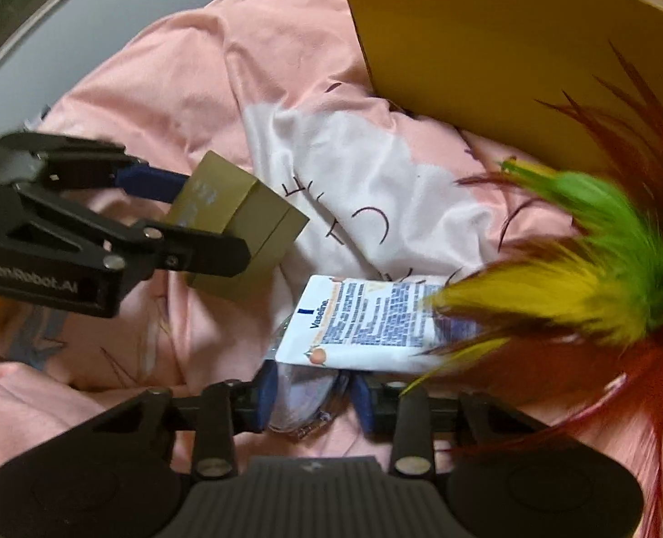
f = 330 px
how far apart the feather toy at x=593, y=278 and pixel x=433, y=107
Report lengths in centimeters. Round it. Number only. 17
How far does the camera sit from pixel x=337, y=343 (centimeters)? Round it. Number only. 11
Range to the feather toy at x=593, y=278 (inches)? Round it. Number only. 3
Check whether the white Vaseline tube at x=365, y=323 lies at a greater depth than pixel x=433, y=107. no
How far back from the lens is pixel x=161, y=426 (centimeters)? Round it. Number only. 6
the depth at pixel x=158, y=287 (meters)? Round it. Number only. 0.17
